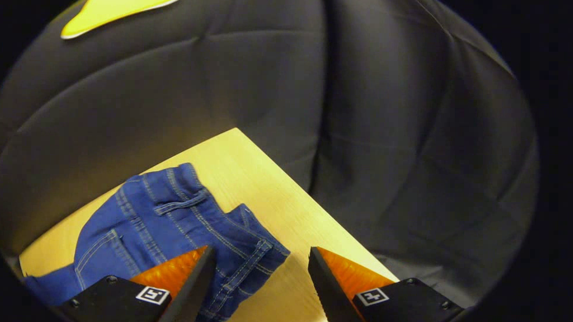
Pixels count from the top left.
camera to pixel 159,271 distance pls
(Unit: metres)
0.077
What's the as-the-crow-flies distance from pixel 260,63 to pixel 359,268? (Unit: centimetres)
32.4
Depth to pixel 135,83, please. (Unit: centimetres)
15.2
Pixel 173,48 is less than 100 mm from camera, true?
No
